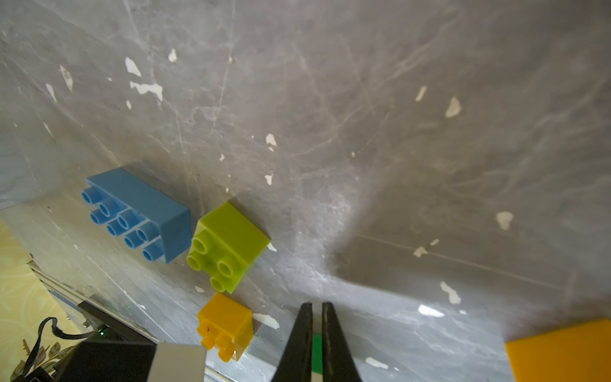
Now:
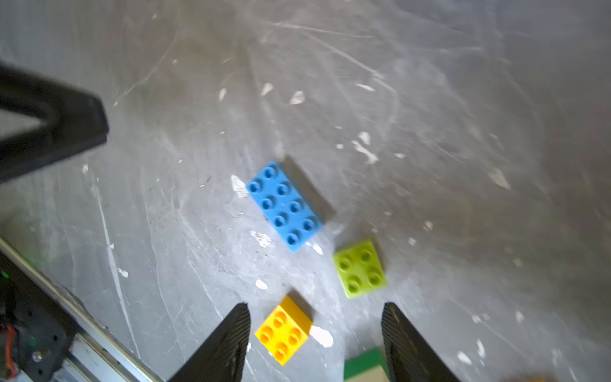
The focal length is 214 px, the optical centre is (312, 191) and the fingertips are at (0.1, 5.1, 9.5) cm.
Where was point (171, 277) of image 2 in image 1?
[158, 301]
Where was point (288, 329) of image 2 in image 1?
[218, 333]
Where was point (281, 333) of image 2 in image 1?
[214, 339]
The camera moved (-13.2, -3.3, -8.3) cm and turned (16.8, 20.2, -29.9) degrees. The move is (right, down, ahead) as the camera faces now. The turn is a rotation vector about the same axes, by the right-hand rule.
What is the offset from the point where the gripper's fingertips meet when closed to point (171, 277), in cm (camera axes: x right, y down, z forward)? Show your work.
In image 1: (158, 301)
Lens distortion: small
Corrected for the turn = (158, 301) rotated by (-16.8, -20.2, 29.9) degrees = (-170, 281)
Parallax in x = -170 - 171 = -341 px
Pixels from centre = -170 - 312 = -482 px
Depth = (focal length * move right - pixels from centre * move ahead) / parallax = (214 * (-13.2) - (-482) * (-8.3)) / (-341) = (-2824.8 - 4000.6) / (-341) = -6825.4 / (-341) = 20.0 cm
Right of the camera: about -13.3 cm
Down from the camera: about 7.6 cm
From the fingertips = (right, down, depth) - fingertips = (-13.3, 7.6, 20.0) - (0.1, 5.1, 9.5) = (-13.4, 2.5, 10.5) cm
Between the fingers? no
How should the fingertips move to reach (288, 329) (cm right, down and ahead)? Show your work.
In image 1: (218, 333)
Lens distortion: small
Corrected for the turn = (218, 333) rotated by (-16.8, -20.2, 29.9) degrees = (-92, 385)
Parallax in x = -92 - 288 = -380 px
Pixels from centre = -92 - 312 = -404 px
Depth = (focal length * move right - pixels from centre * move ahead) / parallax = (214 * (-13.2) - (-404) * (-8.3)) / (-380) = (-2824.8 - 3353.2) / (-380) = -6178 / (-380) = 16.3 cm
Right of the camera: about -1.8 cm
Down from the camera: about 9.9 cm
From the fingertips = (right, down, depth) - fingertips = (-1.8, 9.9, 16.3) - (0.1, 5.1, 9.5) = (-1.9, 4.8, 6.8) cm
Between the fingers? no
